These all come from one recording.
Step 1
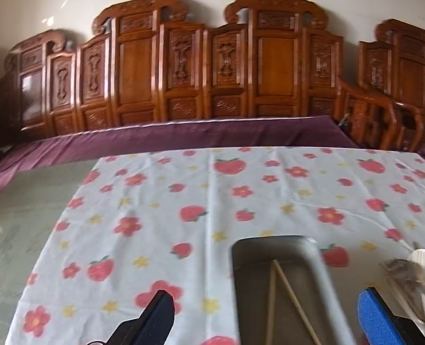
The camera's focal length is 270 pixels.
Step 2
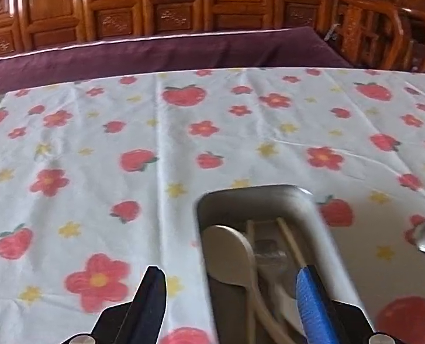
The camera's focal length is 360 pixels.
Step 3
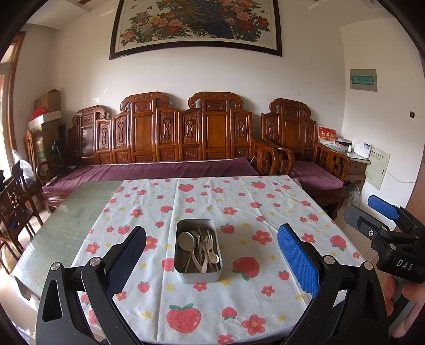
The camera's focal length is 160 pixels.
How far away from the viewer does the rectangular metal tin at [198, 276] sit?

0.348 metres

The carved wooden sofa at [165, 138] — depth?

1.470 metres

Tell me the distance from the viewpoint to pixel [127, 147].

1.452 metres

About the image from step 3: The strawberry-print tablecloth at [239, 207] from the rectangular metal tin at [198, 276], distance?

0.385 metres

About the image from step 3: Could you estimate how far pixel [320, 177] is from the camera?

1.171 metres

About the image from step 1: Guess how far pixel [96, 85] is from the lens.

1.350 metres

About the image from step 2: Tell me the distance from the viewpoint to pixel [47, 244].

0.376 metres

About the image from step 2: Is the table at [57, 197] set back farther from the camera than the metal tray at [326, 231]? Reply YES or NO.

YES

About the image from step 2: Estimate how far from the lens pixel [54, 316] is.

0.308 metres

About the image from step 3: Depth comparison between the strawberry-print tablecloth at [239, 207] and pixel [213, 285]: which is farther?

the strawberry-print tablecloth at [239, 207]

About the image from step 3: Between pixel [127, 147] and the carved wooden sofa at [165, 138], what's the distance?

0.410 metres

